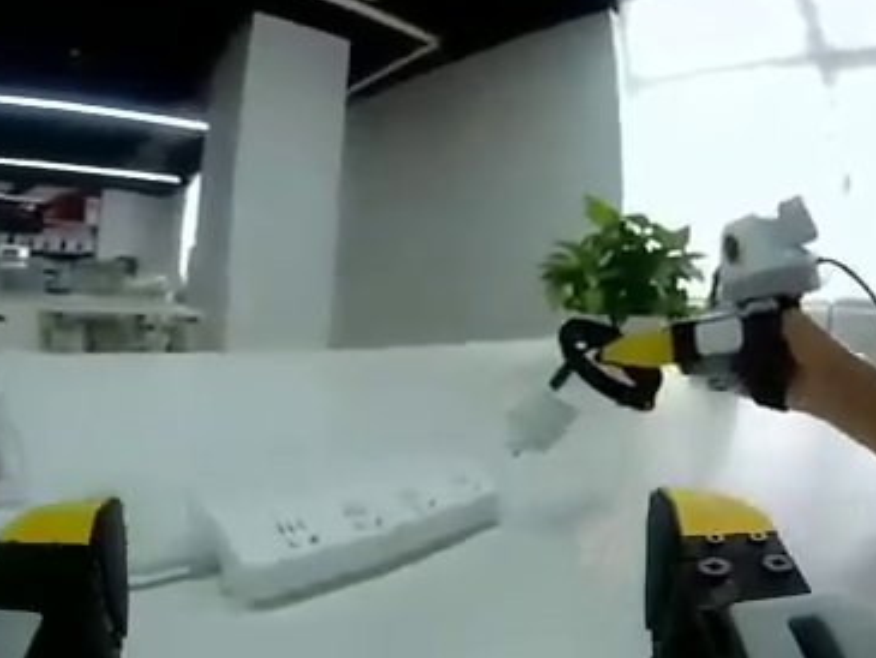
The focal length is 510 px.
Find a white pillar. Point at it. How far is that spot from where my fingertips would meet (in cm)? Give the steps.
Where the fingertips would meet: pixel (364, 464), depth ≈ 12.4 cm
White pillar: pixel (267, 202), depth ≈ 290.4 cm
Ahead = object depth − fingertip depth = 290.4 − 12.4 = 278.0 cm
Right of the fingertips ≈ -61.7 cm
Down from the fingertips ≈ -42.7 cm
Straight-line distance = √(ahead² + right² + down²) = √(278.0² + (-61.7)² + (-42.7)²) = 287.9 cm
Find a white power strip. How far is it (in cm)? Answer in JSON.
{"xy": [351, 527], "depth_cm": 27.4}
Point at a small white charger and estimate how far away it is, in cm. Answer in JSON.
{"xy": [538, 421], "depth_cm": 34.5}
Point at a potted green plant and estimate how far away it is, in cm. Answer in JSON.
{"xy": [627, 262], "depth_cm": 92.7}
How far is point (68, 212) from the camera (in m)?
4.294
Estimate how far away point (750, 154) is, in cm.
183.3
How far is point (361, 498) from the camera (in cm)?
30.3
